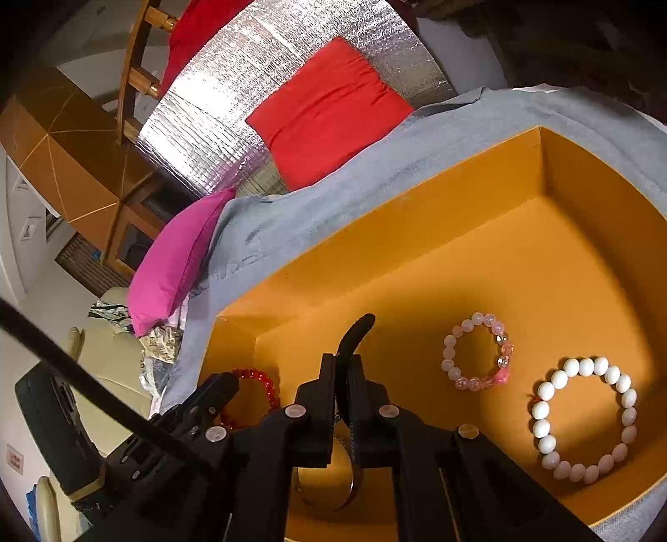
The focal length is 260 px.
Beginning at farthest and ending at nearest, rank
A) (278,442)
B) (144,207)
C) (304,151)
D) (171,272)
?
1. (144,207)
2. (304,151)
3. (171,272)
4. (278,442)

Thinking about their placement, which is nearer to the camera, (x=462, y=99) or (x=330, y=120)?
(x=462, y=99)

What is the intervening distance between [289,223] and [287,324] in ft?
0.802

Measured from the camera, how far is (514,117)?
210mm

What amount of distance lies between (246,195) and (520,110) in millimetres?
937

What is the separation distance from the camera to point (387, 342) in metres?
0.181

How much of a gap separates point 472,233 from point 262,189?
2.980 feet

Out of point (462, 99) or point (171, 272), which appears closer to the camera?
point (462, 99)

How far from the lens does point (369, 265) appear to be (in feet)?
0.701

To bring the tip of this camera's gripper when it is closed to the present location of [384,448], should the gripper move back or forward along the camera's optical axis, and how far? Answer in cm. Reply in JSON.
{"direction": "back", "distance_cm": 6.3}

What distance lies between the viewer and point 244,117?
2.190 ft

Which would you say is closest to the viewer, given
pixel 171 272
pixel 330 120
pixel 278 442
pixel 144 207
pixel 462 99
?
pixel 278 442

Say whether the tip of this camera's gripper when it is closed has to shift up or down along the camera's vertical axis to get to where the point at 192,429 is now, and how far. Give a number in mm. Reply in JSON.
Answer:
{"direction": "down", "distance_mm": 41}

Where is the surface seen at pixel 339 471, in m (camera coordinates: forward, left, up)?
(0.143, -0.001, -0.120)

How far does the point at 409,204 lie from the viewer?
168 millimetres

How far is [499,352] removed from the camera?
12.1 centimetres

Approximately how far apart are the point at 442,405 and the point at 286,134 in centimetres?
74.3

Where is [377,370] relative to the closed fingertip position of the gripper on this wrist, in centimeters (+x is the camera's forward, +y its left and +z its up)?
(4.4, -2.7, -1.8)

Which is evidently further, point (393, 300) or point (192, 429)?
point (393, 300)

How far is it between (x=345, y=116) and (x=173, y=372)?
2.488ft

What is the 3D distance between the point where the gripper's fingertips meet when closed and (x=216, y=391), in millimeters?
100

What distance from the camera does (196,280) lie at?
0.559 m

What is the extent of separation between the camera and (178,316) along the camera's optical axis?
0.622 m

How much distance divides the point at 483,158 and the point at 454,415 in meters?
0.163

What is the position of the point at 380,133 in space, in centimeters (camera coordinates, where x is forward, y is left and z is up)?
(51.1, -10.0, 37.8)

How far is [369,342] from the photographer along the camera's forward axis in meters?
0.192

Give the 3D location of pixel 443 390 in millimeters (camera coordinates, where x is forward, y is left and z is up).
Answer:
(133, -62, -57)
